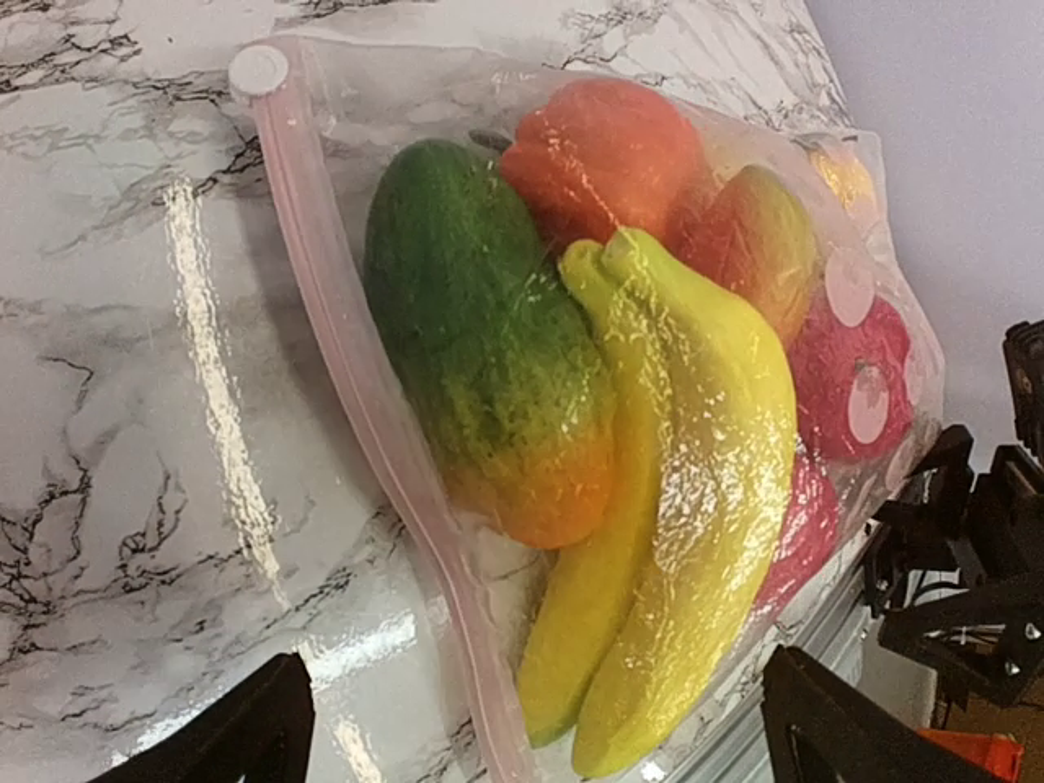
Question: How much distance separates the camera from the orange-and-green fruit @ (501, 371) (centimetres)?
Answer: 12.7 cm

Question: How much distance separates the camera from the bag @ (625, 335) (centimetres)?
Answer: 13.4 cm

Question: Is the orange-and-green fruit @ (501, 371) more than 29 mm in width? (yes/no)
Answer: yes

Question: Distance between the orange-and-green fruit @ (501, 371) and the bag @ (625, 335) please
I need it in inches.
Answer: 1.3 in

